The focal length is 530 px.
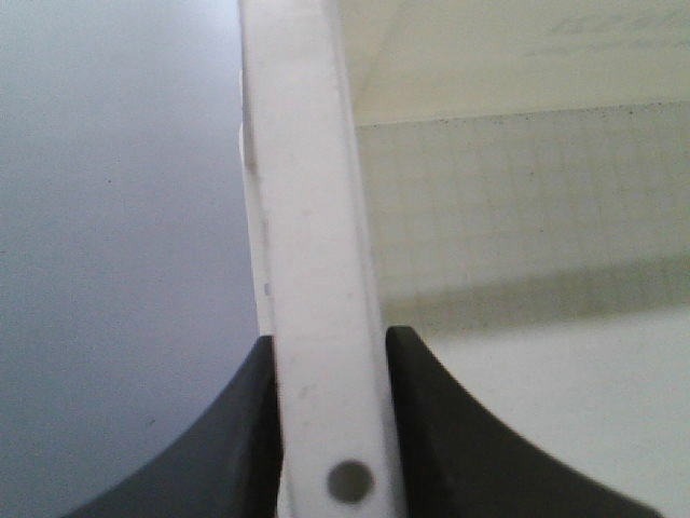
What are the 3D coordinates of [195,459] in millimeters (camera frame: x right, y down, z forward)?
(-18, 30, 72)

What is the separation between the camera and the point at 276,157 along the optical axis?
89mm

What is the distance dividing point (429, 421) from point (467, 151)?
0.260 metres

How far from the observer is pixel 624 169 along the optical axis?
33.6 cm

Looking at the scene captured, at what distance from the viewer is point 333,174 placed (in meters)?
0.089

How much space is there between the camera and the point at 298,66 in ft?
0.306

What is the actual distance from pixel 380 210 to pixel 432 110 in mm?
65

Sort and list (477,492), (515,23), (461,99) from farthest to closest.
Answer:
(461,99), (515,23), (477,492)

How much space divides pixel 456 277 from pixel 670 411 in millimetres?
142

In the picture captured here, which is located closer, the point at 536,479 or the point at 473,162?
the point at 536,479

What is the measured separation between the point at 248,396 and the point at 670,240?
0.329 meters

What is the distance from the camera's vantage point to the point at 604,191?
33.2 centimetres

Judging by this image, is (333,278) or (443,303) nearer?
(333,278)

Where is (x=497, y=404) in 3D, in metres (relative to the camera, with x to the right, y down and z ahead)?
(0.092, 0.096, 0.299)

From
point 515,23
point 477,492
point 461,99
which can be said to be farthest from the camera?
point 461,99

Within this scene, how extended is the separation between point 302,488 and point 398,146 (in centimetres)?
26.5

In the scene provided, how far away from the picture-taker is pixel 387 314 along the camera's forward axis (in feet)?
0.995

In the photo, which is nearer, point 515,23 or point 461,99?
point 515,23

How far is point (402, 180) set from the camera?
315 millimetres

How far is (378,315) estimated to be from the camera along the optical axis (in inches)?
3.26

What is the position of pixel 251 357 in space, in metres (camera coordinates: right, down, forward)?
(-0.016, 0.024, 0.104)

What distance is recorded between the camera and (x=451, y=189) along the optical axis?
1.045 feet
